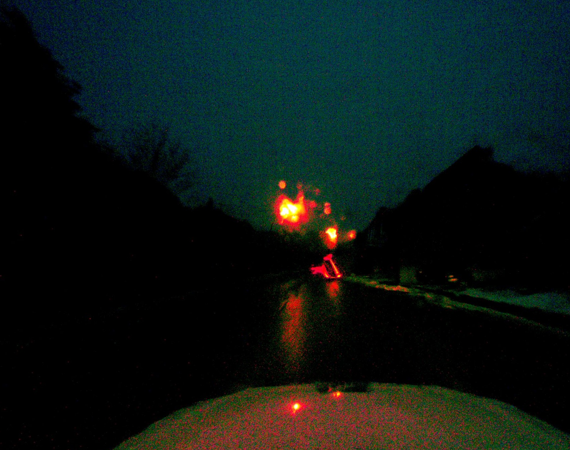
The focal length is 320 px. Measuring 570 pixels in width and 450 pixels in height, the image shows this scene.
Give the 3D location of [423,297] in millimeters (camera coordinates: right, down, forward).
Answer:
(6032, 3077, 12913)

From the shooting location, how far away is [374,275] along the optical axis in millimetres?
29141

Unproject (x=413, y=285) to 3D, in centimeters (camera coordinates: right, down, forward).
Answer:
(816, 368, 1891)

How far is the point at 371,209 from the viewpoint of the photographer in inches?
1394

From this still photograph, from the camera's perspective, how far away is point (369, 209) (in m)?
35.5

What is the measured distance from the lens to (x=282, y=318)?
8894mm

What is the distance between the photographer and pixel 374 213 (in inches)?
1366

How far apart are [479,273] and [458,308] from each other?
730 cm

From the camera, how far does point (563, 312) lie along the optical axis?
7121 mm

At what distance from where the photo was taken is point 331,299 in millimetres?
13346

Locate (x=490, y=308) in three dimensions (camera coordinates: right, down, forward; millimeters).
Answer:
(6321, 2489, 8738)

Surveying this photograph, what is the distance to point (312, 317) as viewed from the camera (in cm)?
905

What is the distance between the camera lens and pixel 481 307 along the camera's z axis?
9.23m

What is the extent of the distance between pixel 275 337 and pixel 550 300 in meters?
8.79
